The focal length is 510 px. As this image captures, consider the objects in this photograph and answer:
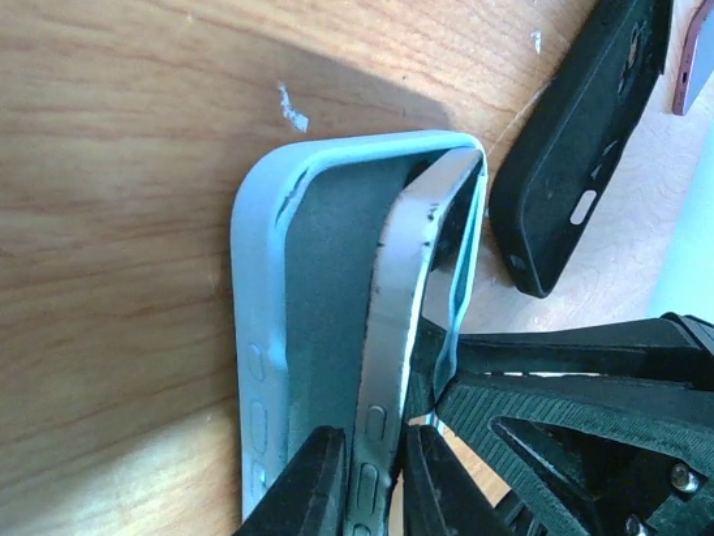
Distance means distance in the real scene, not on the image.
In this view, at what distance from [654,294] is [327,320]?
2.160 ft

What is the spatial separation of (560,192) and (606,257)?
162mm

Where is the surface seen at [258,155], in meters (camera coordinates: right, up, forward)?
(-0.017, 0.019, 0.089)

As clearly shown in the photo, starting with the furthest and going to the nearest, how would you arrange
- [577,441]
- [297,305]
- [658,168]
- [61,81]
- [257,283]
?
1. [658,168]
2. [577,441]
3. [297,305]
4. [257,283]
5. [61,81]

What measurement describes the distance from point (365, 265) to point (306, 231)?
0.024 m

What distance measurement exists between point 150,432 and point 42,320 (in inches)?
1.18

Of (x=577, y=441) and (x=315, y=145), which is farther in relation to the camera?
(x=577, y=441)

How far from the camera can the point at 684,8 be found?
301 mm

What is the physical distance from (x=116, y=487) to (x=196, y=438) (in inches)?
0.61

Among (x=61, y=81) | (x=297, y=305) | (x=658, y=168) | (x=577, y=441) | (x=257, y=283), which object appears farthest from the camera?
(x=658, y=168)

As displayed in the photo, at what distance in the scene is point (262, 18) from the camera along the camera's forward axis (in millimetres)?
81

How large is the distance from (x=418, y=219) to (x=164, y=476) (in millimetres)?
66

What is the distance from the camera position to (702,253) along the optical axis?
2.018ft

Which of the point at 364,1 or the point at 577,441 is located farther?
the point at 577,441

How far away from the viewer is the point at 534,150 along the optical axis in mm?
163

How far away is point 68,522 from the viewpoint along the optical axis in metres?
0.081

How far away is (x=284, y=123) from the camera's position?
3.57 inches

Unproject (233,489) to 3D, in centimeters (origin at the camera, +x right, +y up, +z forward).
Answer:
(-2.7, -4.8, 11.1)

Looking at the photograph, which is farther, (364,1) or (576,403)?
(576,403)

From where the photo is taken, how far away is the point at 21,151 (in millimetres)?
61

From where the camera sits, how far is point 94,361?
0.077 metres

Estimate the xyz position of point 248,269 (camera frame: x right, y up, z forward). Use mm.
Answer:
(-17, 0, 83)

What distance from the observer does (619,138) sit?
0.771ft
